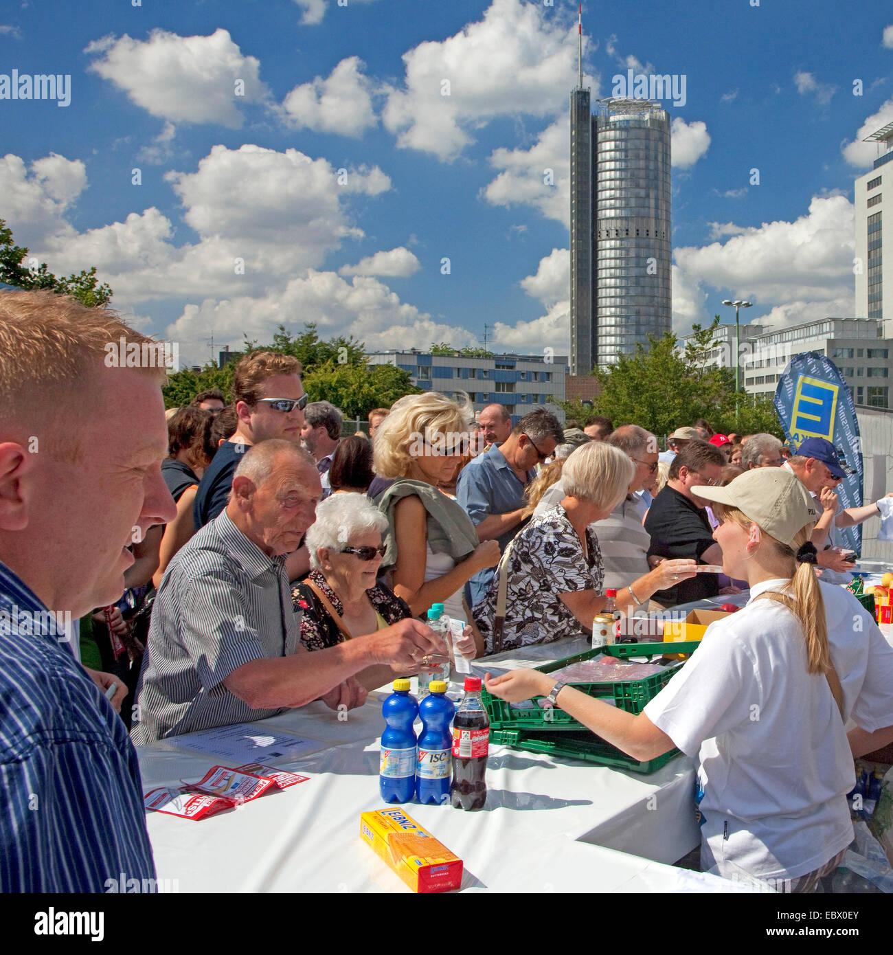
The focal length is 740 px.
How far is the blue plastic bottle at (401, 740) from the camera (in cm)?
202.1
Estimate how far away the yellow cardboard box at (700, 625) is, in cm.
357.0
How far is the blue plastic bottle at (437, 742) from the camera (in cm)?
203.1
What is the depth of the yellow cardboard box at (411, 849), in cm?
162.8
